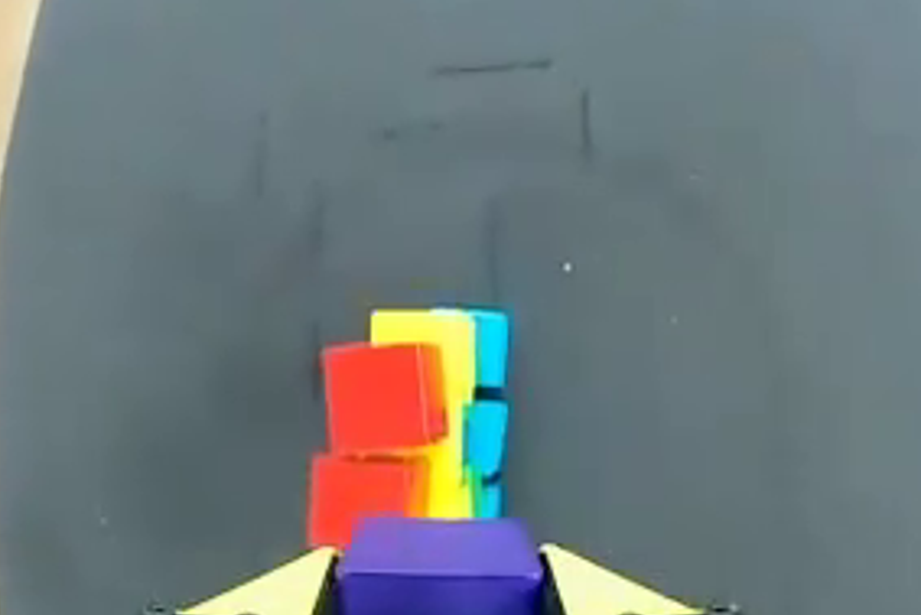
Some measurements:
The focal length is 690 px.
To focus on the purple cube at (437, 593) instead of the square-edged red cube at (385, 405), should a photographer set the lens nearer or farther? Answer in JSON.
Answer: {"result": "nearer"}
Consider two claims. First: the purple cube at (437, 593) is farther from the lens than the square-edged red cube at (385, 405). Second: the square-edged red cube at (385, 405) is farther from the lens than the purple cube at (437, 593). Which one is wrong, the first claim or the second claim? Answer in JSON.
Answer: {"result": "the first claim"}
Scanning this photo from bottom to top, which of the purple cube at (437, 593) or the square-edged red cube at (385, 405) do you reach last? Answer in JSON.
Answer: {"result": "the square-edged red cube"}
